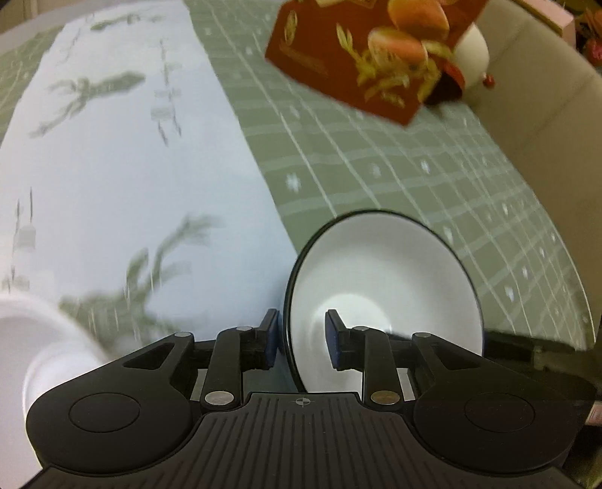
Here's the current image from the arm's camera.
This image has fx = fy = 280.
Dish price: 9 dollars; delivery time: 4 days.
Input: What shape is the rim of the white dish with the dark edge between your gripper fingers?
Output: Round
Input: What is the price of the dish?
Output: The dish costs 9 dollars.
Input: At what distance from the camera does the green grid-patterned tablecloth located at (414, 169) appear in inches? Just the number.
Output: 12.7
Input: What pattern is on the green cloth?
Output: A grid of pale lines
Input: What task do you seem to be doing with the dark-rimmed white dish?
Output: You seem to be gripping the dish by its edge to pick it up or put it down.
